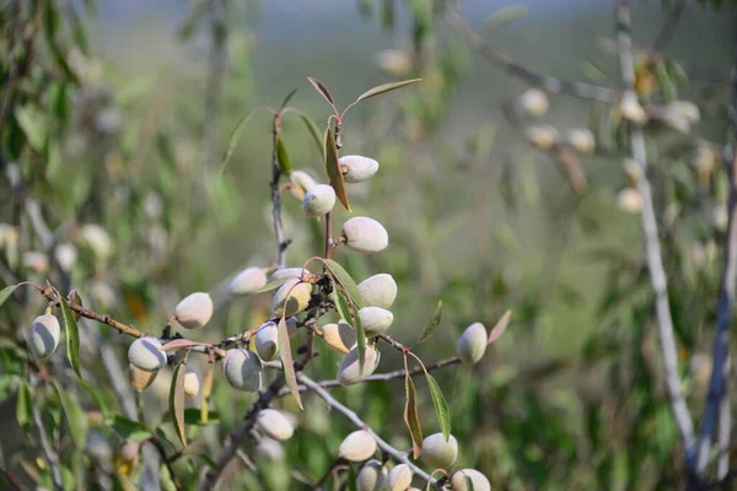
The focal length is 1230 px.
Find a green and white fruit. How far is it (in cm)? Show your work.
Location: (365, 235)
Opposite edges: (342, 228), (388, 242)
Size in the image = √((388 - 342)² + (242 - 228)²) = 48 px
Actual size ≈ 3.4 cm
Depth = focal length · actual size / size in the image = 1230 · 3.4 / 48 = 87.1 cm
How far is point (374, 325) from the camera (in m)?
0.834
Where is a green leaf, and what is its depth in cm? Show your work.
Location: (288, 361)
Opposite edges: (279, 319), (300, 408)
Size in the image = √((300 - 279)² + (408 - 319)²) = 91 px
Actual size ≈ 5.9 cm
Depth = focal length · actual size / size in the image = 1230 · 5.9 / 91 = 79.7 cm
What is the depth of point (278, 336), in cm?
81.9
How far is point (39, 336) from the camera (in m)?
0.860
